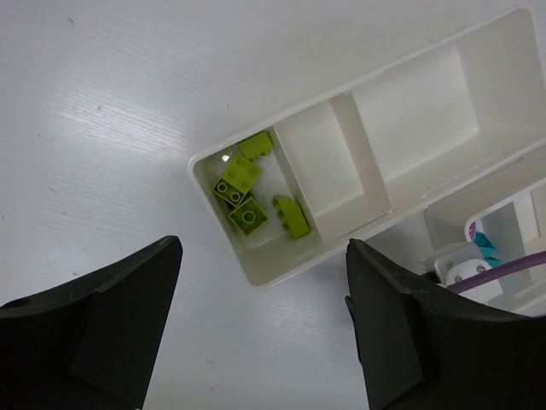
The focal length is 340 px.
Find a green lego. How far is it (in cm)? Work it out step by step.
Position in the image: (288, 211)
Edge pixels: (280, 219), (301, 210)
Size in pixels = sqrt((301 - 280)^2 + (219 - 210)^2) = 23 px
Real size: about 2.6 cm
Depth = focal length * real size / size in pixels = 340 * 2.6 / 23 = 38.4 cm
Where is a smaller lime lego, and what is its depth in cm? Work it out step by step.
Position in the image: (249, 217)
Edge pixels: (237, 226), (259, 207)
Size in pixels = sqrt((259 - 237)^2 + (226 - 207)^2) = 29 px
Real size: about 3.1 cm
Depth = focal length * real size / size in pixels = 340 * 3.1 / 29 = 36.3 cm
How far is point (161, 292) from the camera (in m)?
0.12
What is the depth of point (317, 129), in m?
0.39
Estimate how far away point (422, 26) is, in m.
0.40
